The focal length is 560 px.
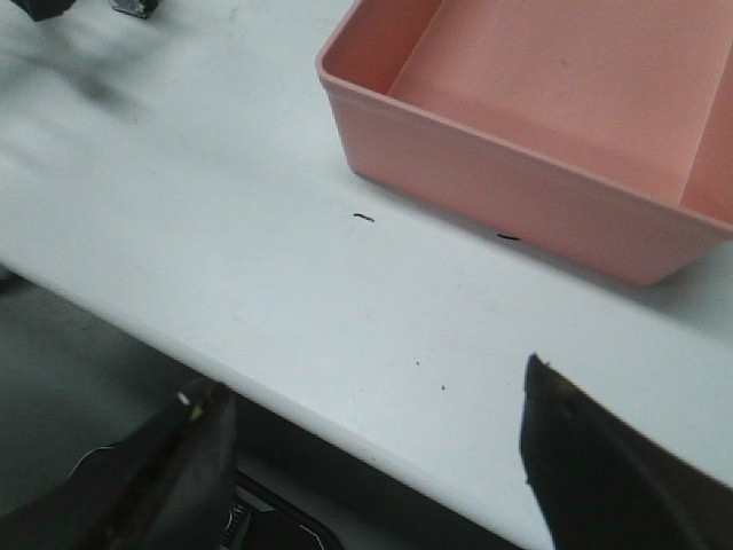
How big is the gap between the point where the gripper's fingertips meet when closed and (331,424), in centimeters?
22.6

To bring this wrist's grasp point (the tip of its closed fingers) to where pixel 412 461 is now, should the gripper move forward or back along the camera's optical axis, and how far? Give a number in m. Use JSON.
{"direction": "forward", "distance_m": 0.205}

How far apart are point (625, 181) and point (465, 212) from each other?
0.375ft

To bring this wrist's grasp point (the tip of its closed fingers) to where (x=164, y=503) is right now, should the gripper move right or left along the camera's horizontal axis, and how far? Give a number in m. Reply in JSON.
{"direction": "left", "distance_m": 0.032}

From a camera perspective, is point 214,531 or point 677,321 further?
point 677,321

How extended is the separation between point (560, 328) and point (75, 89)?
0.397 m

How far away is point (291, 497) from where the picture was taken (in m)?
1.033

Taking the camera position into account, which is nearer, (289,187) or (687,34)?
(289,187)

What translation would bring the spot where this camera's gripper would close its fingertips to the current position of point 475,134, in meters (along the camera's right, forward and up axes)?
(0.055, 0.174, 0.097)

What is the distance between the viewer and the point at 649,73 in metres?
0.424

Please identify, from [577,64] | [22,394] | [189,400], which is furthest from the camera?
[22,394]

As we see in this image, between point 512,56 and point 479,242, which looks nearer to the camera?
point 479,242

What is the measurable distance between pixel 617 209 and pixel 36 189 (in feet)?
1.251

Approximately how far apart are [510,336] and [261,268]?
0.165 metres

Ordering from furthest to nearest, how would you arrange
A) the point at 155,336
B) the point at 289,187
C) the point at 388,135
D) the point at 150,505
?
the point at 289,187 → the point at 155,336 → the point at 388,135 → the point at 150,505

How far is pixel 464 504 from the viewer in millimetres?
313

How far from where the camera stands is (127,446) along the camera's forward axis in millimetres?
86

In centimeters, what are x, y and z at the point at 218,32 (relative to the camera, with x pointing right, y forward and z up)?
(-11.7, 46.1, 18.6)

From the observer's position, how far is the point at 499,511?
1.018 ft

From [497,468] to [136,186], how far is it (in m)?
0.303

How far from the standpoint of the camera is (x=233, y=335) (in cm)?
35.6

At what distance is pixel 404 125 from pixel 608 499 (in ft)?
0.848

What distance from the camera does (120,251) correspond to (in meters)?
0.382

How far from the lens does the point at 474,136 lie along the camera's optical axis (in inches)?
11.48

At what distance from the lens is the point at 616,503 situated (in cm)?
7.5

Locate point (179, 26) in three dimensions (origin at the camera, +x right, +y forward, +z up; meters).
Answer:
(-0.150, 0.464, 0.192)

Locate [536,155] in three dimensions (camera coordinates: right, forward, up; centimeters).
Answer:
(8.7, 28.4, 5.3)
